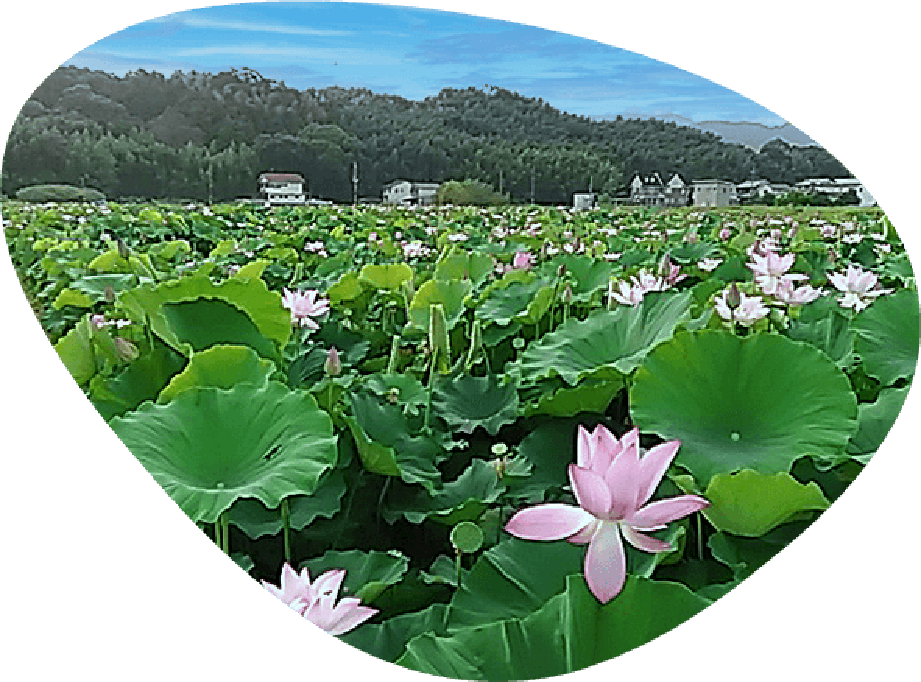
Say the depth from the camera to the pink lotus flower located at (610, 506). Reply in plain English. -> It's roughly 161 cm from the lens.
